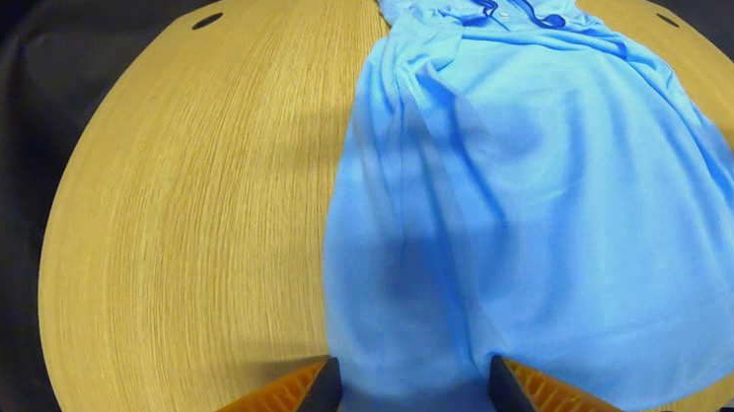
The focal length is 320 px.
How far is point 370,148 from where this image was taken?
18.2 cm

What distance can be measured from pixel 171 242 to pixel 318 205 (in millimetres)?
110

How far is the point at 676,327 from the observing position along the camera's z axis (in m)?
0.095

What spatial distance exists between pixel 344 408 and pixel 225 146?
0.678 ft

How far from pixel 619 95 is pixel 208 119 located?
337 millimetres

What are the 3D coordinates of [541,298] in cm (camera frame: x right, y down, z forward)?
(8.0, 4.8, 12.4)

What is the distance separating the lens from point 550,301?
0.122 meters

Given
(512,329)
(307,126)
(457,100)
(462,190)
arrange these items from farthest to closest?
(307,126) > (457,100) > (462,190) > (512,329)

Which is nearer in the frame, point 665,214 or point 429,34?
point 665,214

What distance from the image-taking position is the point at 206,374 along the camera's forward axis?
13.9 centimetres

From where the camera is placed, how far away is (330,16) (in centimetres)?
29.8

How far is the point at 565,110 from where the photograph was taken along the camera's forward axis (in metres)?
0.174

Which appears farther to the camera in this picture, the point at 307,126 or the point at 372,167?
the point at 307,126

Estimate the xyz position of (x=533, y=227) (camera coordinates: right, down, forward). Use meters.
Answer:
(0.082, 0.011, 0.140)

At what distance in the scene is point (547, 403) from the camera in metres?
0.078

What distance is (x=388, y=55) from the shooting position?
0.213 metres

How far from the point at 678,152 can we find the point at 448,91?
7.21 inches

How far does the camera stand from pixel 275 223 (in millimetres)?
175

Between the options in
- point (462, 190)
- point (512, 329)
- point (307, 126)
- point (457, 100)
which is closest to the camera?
point (512, 329)

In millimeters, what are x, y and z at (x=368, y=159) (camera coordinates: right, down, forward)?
(0, -30, 178)

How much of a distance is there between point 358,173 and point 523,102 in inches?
4.80

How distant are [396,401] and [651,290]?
149 mm

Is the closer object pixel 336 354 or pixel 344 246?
pixel 336 354
